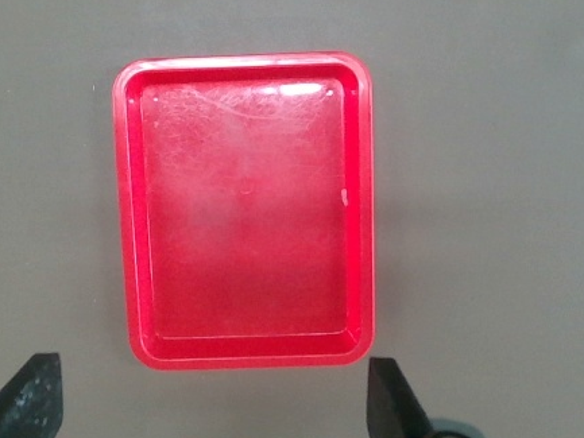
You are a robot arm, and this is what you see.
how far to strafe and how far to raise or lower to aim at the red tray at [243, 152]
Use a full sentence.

To face the red tray at [243, 152] head-on, the hand should translate 0.1 inches to the right and 1.6 inches up.

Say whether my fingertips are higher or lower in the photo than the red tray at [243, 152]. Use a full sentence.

In the photo, the fingertips appear lower than the red tray at [243, 152].

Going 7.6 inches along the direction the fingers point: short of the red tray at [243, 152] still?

Yes

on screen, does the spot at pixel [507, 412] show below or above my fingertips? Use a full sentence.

In the photo, the spot at pixel [507, 412] is below the fingertips.

